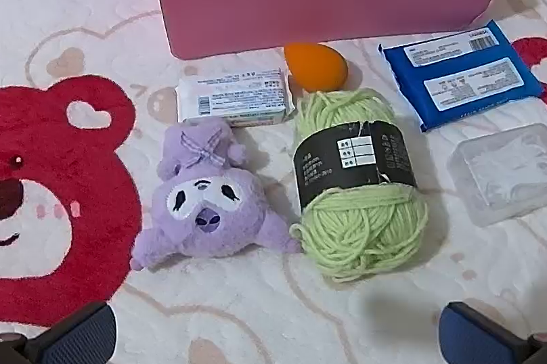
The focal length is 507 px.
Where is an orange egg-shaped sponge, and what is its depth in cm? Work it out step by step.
Pixel: (317, 66)
Edges: (288, 69), (347, 64)
Size in the image = √((347 − 288)² + (69 − 64)²) = 59 px
Actual size ≈ 4.5 cm
Depth = focal length × actual size ÷ size in the image = 507 × 4.5 ÷ 59 = 38.7 cm
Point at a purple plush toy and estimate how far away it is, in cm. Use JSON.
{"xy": [208, 202], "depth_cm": 31.5}
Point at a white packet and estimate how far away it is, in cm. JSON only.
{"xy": [235, 98], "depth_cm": 37.0}
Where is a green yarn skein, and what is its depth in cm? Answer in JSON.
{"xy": [357, 185], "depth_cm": 28.7}
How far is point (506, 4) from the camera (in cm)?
44.2
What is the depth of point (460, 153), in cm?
34.5
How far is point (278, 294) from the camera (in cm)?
32.2
